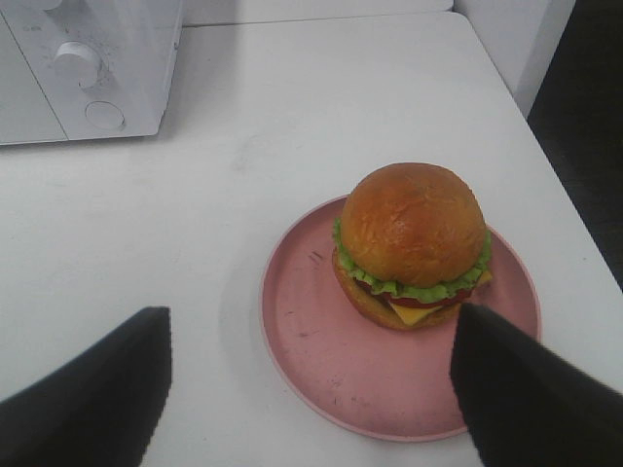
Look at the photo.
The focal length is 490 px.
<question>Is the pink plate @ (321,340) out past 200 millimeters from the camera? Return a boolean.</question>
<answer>True</answer>
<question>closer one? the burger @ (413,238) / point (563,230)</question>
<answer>The burger @ (413,238)</answer>
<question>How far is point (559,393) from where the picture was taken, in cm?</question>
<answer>Approximately 7.9 centimeters</answer>
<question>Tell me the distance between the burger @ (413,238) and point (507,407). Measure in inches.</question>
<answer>Approximately 8.4 inches</answer>
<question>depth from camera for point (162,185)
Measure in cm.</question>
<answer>Approximately 48.6 centimeters</answer>
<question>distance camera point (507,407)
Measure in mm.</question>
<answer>Approximately 94 millimeters</answer>
